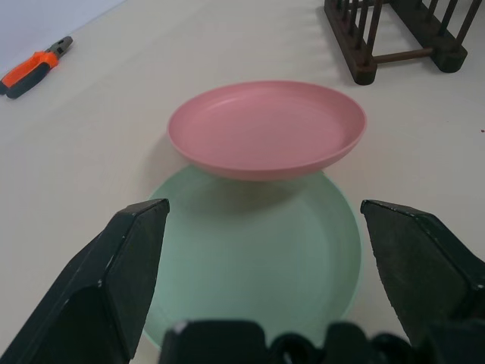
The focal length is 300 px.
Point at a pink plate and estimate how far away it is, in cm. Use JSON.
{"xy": [267, 130], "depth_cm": 29.4}
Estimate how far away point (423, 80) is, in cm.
31.8
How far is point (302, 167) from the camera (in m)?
0.215
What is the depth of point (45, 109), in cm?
38.6
